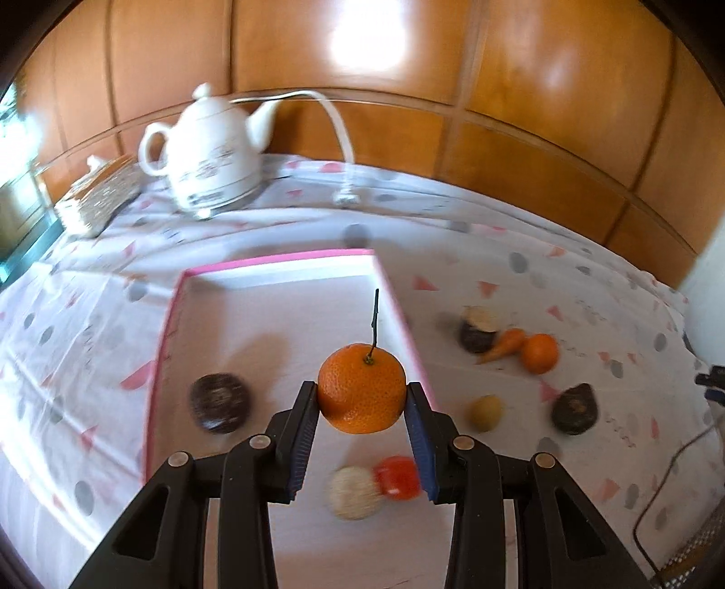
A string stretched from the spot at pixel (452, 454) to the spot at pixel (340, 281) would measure 216 mm.
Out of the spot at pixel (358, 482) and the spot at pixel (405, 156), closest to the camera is the spot at pixel (358, 482).
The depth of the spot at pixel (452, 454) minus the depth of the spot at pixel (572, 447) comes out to -110 mm.
